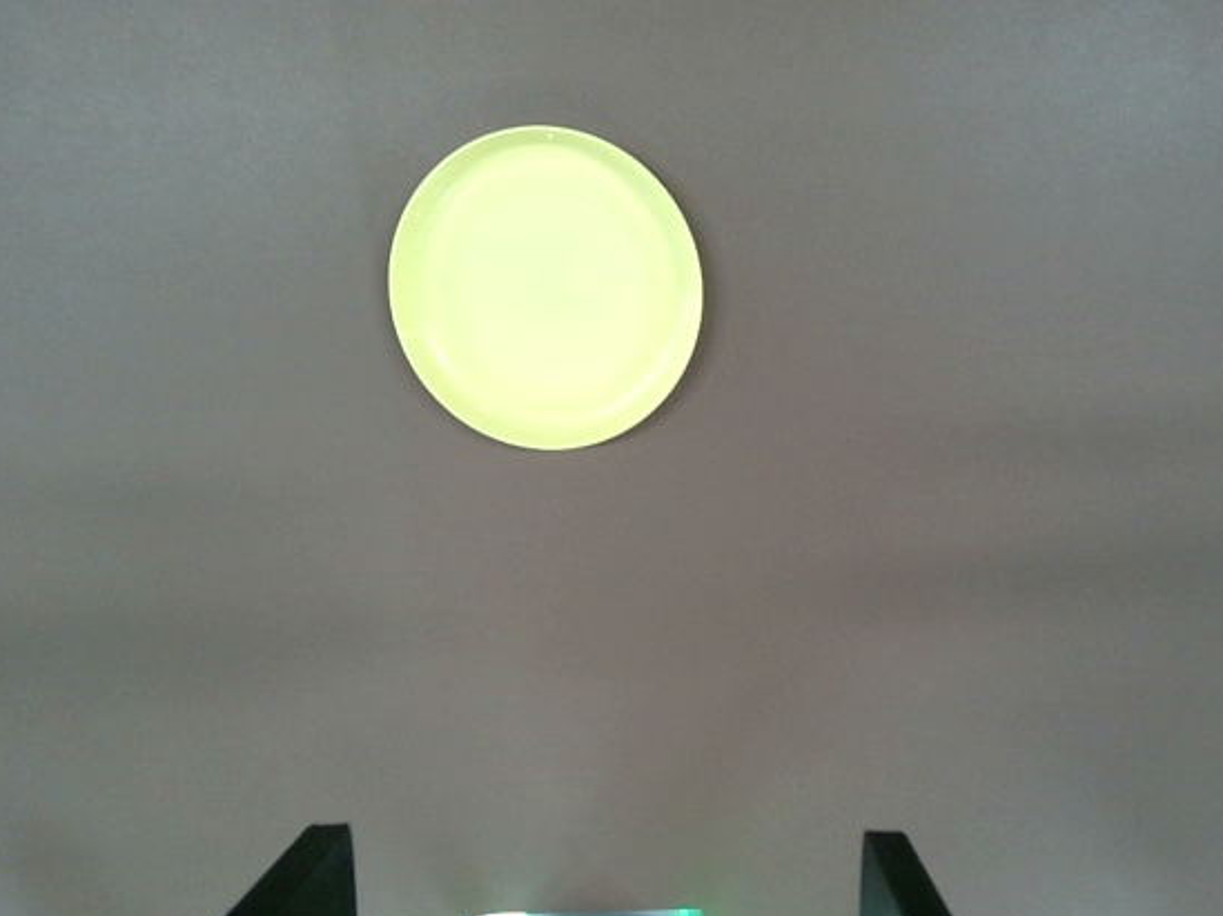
Query: What's the depth to the yellow plate? [inches] No need to be exact. Answer in a sentence.
Result: The range from the camera to the yellow plate is 20 in.
Query: Edge to edge, how wide is the yellow plate? [inches] No need to be exact. Answer in a sentence.
Result: In reality, the yellow plate is 7 in wide.
